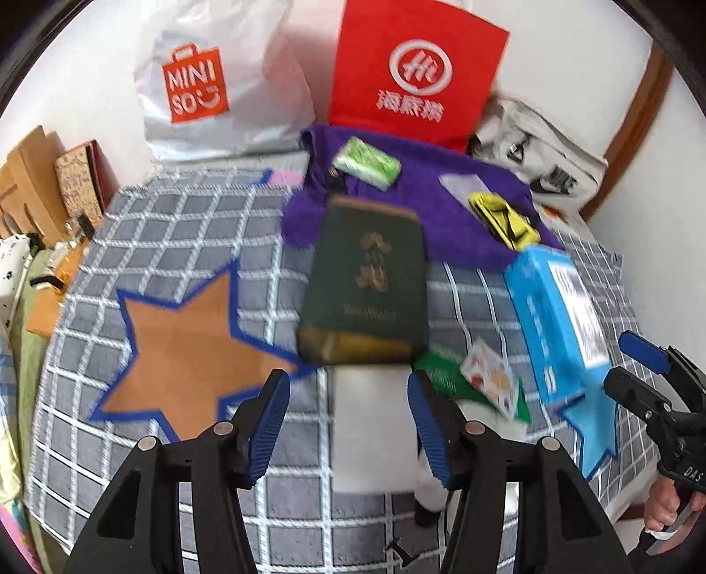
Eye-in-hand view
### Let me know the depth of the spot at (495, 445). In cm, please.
6.5 centimeters

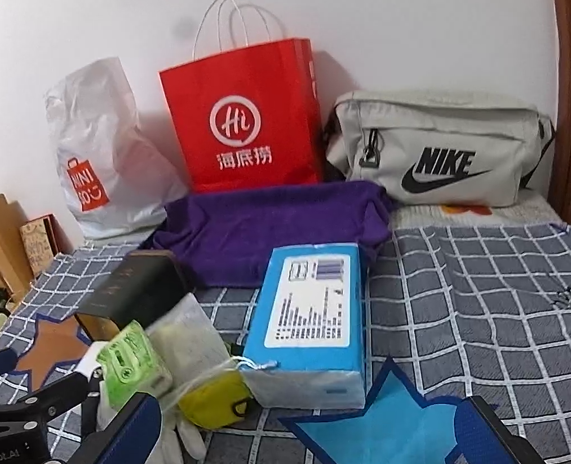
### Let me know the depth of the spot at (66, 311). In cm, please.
44.4 centimeters

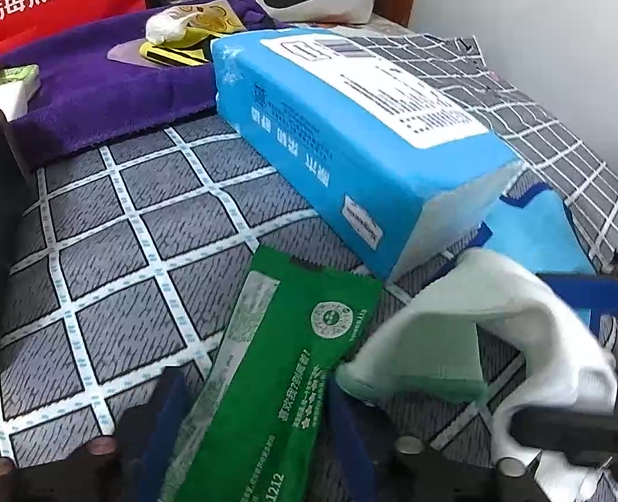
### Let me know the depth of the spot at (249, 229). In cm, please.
16.4 centimeters

